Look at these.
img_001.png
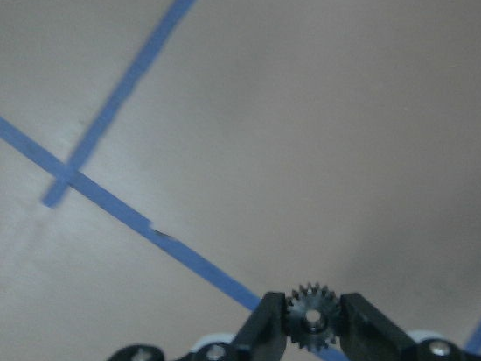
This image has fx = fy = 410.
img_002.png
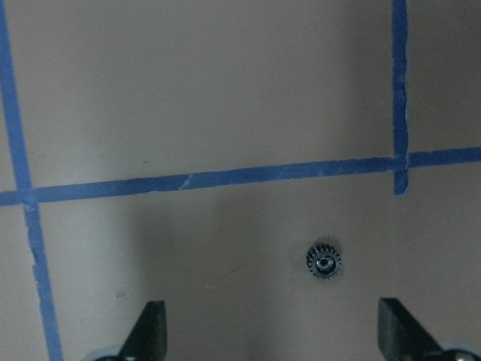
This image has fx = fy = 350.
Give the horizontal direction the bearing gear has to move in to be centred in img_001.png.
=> left
